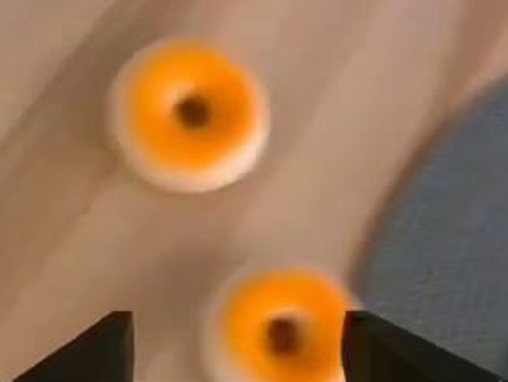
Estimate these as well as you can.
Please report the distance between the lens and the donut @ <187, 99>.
6.6 in.
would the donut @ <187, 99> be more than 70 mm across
No.
